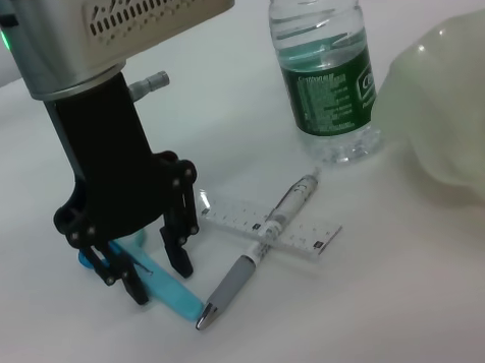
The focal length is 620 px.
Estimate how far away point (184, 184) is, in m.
0.360
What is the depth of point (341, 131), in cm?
42.7
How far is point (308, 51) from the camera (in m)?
0.402
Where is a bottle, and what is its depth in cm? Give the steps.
Pixel: (316, 13)
Edge pixels: (273, 42), (363, 26)
Size in the image = √((363 - 273)² + (42 - 26)²) = 91 px
Real size ≈ 5.8 cm
Distance from the camera = focal length · real size / size in the image = 620 · 5.8 / 91 = 39.5 cm
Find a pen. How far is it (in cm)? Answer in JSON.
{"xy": [300, 191], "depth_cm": 42.6}
